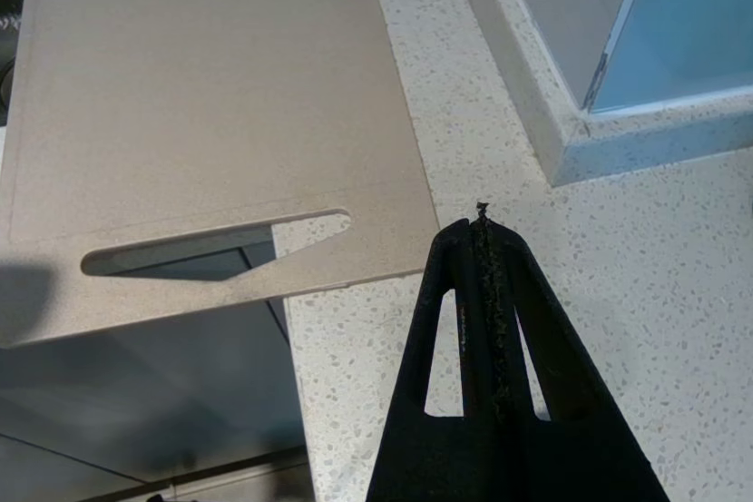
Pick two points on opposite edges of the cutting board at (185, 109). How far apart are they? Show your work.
Physical size ≈ 25.9 cm
Edge pixels: (6, 142), (396, 71)
Size in pixels = √((396 - 6)² + (142 - 71)²) = 396 px
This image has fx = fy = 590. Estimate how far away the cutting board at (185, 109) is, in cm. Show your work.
Depth = focal length × physical size / size in pixels = 590 × 25.9 / 396 = 38.6 cm
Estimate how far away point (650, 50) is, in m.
0.305
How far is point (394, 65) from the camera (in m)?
0.413
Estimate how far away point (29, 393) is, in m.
0.530
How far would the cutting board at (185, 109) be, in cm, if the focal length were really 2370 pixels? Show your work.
Depth = focal length × physical size / size in pixels = 2370 × 25.9 / 396 = 155.0 cm
